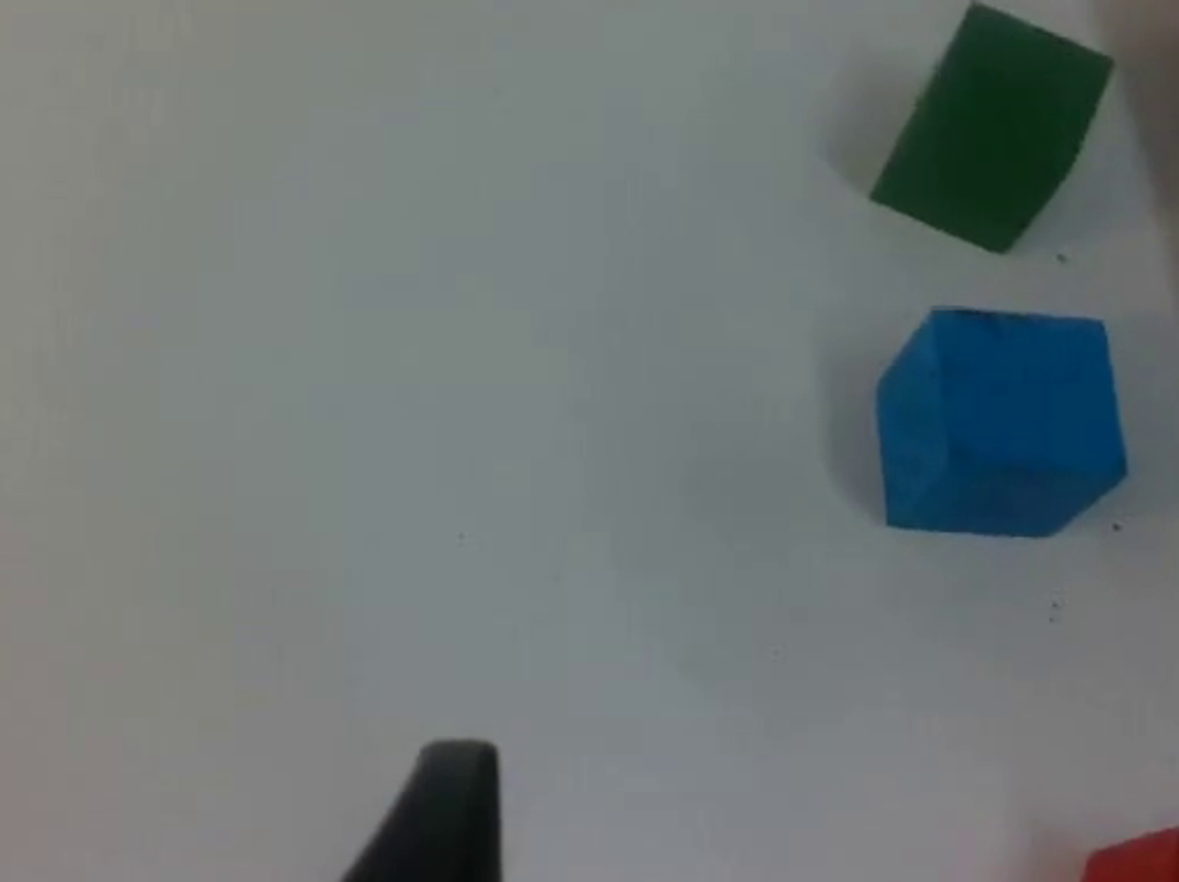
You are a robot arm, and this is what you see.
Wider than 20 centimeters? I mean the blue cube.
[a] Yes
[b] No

b

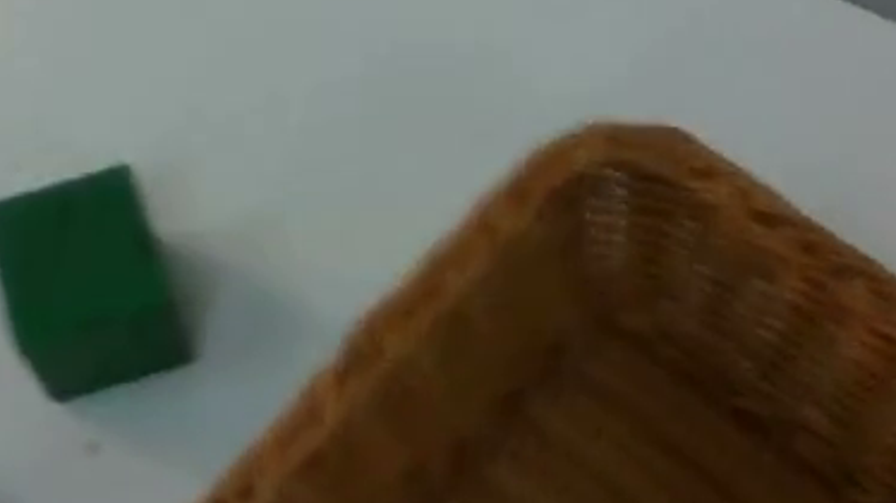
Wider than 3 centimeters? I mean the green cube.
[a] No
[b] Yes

b

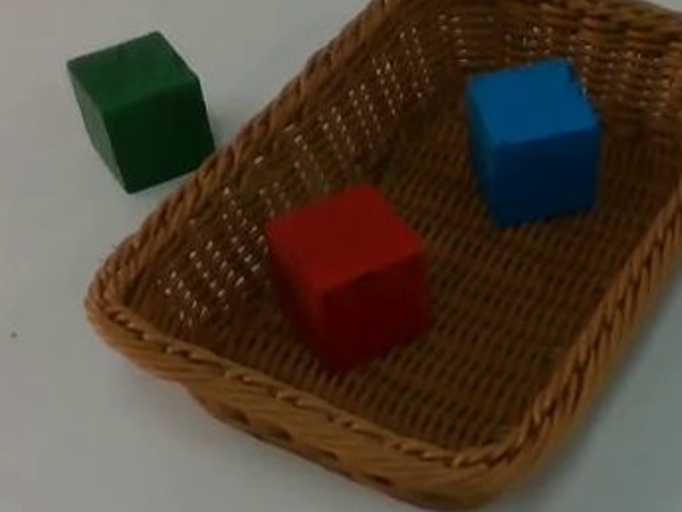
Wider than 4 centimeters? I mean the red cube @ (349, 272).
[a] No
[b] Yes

b

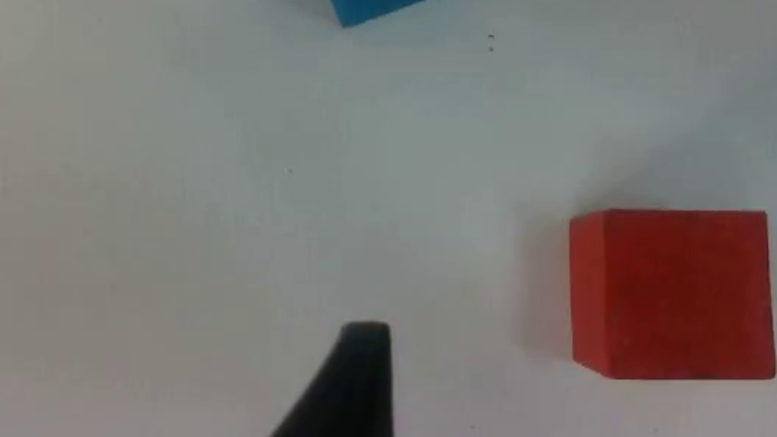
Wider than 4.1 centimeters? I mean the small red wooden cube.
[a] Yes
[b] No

a

